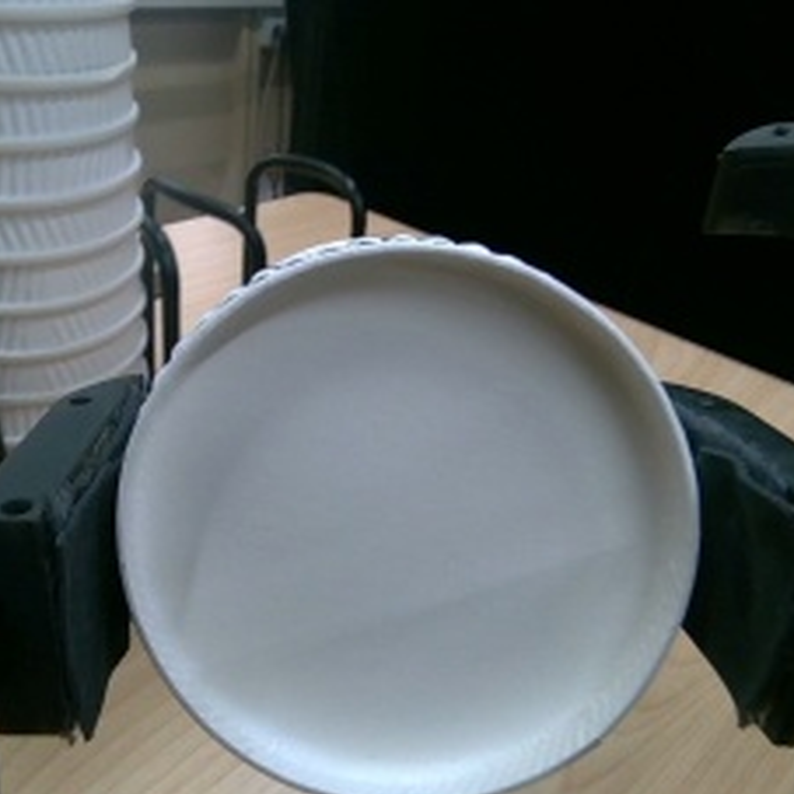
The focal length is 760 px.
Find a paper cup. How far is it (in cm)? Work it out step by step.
Location: (407, 512)
Edge pixels: (120, 522), (697, 522)
Size in pixels = 697 - 120 = 577 px
True size ≈ 6.3 cm
Distance from the camera = focal length × true size / size in pixels = 760 × 6.3 / 577 = 8.3 cm
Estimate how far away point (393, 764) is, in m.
0.084
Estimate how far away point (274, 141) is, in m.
2.013
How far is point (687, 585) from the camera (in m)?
0.082
